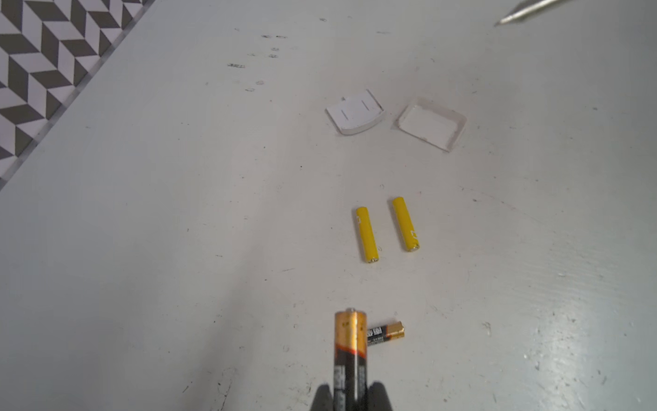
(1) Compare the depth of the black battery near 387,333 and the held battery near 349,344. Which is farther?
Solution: black battery
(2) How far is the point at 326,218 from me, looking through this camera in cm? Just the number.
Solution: 26.4
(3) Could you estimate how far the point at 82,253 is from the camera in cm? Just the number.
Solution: 27.8
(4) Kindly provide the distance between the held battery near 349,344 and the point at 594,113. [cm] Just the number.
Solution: 33.1
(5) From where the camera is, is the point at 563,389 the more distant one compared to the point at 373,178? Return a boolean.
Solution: false
